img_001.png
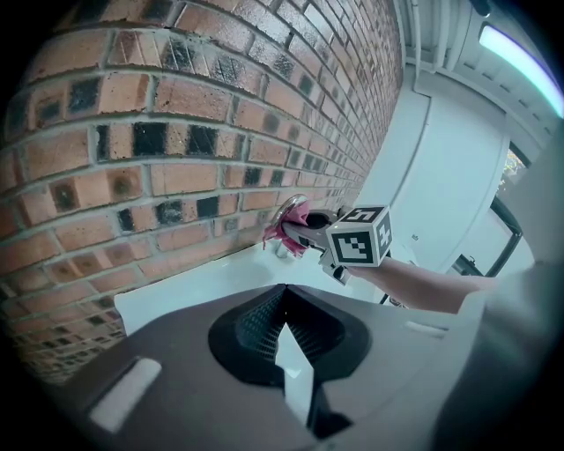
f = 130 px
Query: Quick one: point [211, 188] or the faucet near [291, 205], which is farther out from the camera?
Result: The faucet near [291, 205].
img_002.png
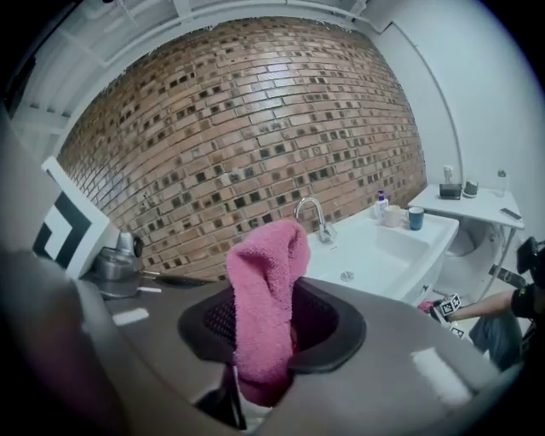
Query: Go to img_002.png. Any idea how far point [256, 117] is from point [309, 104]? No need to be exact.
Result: Approximately 29 centimeters.
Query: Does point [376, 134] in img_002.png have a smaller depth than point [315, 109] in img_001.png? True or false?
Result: False.
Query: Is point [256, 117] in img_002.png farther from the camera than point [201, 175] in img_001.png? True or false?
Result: True.
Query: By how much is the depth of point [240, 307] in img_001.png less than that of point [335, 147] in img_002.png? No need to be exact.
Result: 53 centimeters.
